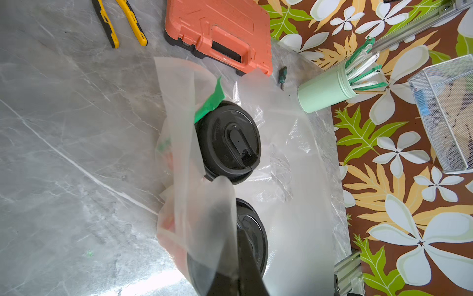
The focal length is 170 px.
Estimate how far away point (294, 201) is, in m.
0.492
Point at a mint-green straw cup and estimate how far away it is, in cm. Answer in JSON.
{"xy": [327, 89], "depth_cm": 51.3}
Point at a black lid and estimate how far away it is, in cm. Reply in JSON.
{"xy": [227, 130], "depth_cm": 17.1}
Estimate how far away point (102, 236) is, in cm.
23.9
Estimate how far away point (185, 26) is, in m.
0.309
